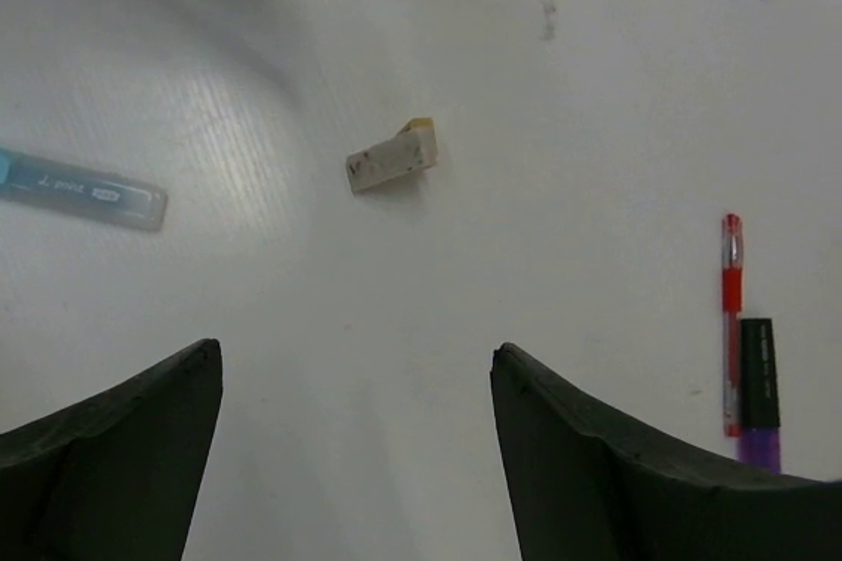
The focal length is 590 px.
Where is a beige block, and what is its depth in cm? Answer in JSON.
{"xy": [391, 160], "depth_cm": 31.1}
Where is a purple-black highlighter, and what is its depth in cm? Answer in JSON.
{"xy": [757, 396], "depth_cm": 38.5}
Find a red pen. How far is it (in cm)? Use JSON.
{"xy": [732, 284], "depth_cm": 39.0}
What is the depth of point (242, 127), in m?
0.325
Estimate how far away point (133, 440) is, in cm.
9.7
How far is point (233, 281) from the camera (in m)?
0.324
